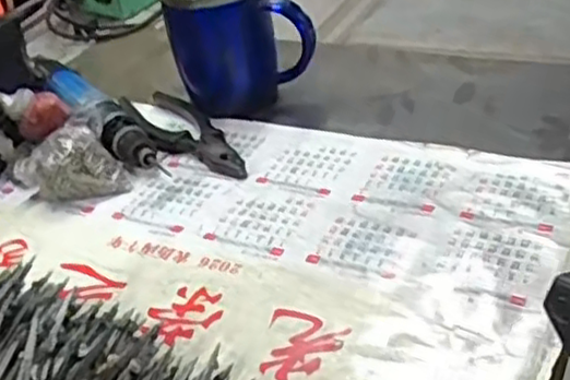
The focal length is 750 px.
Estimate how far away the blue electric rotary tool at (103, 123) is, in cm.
64.2
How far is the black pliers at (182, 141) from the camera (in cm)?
61.8
